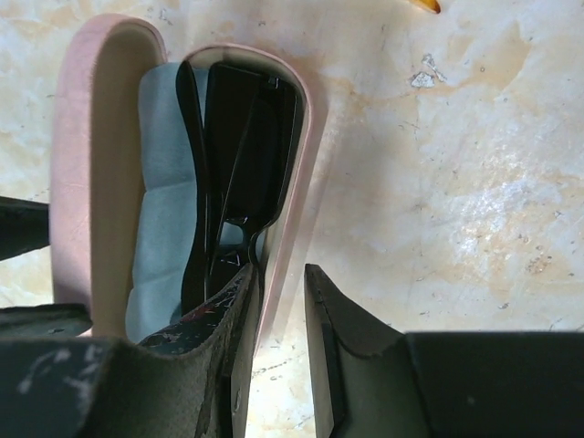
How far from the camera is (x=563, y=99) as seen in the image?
0.403ft

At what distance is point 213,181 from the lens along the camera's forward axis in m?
0.142

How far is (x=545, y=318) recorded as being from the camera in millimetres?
149

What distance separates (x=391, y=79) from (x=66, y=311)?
138mm

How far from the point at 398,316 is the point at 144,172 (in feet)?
0.424

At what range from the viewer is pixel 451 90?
13.2 centimetres

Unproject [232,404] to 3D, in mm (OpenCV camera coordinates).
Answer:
(-13, 41, 80)

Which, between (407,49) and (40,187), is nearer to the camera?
(407,49)

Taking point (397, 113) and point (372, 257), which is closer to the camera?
point (397, 113)

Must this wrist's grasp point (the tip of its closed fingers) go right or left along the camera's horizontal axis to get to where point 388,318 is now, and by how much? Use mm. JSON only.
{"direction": "right", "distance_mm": 50}

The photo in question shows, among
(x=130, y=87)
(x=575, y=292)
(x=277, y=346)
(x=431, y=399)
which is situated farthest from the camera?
(x=277, y=346)

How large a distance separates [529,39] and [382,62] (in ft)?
0.160

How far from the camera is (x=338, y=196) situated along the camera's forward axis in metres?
0.159

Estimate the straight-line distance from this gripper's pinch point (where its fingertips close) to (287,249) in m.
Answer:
0.027

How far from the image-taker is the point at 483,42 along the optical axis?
0.124m

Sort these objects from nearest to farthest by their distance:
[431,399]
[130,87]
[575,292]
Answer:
[431,399] → [130,87] → [575,292]

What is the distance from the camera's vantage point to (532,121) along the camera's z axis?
5.03 inches

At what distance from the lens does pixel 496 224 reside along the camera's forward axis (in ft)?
0.468

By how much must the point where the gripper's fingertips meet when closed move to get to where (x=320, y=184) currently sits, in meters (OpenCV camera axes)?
(0.017, -0.037, 0.010)

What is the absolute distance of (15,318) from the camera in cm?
9.7

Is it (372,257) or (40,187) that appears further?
(40,187)

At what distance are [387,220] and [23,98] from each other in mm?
204

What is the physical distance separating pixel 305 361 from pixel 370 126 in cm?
12.8

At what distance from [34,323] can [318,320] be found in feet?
0.262

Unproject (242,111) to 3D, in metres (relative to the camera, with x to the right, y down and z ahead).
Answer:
(-0.019, -0.043, 0.138)

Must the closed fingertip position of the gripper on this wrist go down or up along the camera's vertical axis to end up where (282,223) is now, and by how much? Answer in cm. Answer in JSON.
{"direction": "up", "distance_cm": 2.0}

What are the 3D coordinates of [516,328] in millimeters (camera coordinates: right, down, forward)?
(98, 46, 154)
